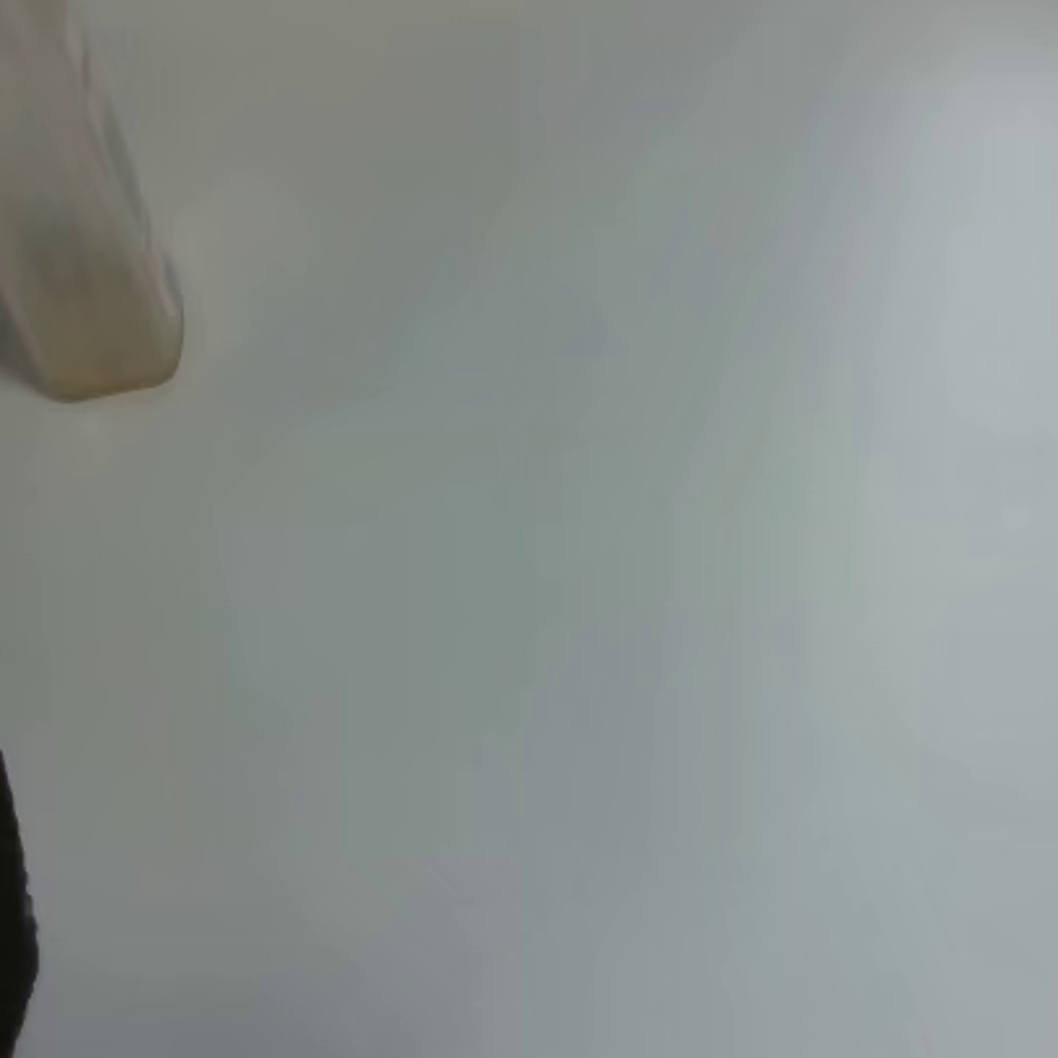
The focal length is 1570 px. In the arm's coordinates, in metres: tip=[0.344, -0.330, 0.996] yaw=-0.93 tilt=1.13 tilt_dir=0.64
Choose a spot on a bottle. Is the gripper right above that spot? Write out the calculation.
Bottle: at (32, 146)
Where the gripper would land: below the picture
Offset right in the picture: about -0.147 m
Offset up in the picture: about 0.273 m
Picture right, in the arm's axes = (cos(yaw), sin(yaw)) = (cos(-0.93), sin(-0.93)) = (0.598, -0.802)
Picture up, in the arm's axes = (-sin(yaw), cos(yaw)) = (0.802, 0.598)
Move = offset right * picture right + offset up * picture up = -0.147 * (0.598, -0.802) + 0.273 * (0.802, 0.598) = (0.131, 0.281) m
Goal = tip + move = (0.344, -0.330) + (0.131, 0.281) = (0.475, -0.049) m
Length of the move = sqrt(0.131^2 + 0.281^2) = 0.310 m
Lined up (within 0.02 m)? 0.310 >= 0.02, so no
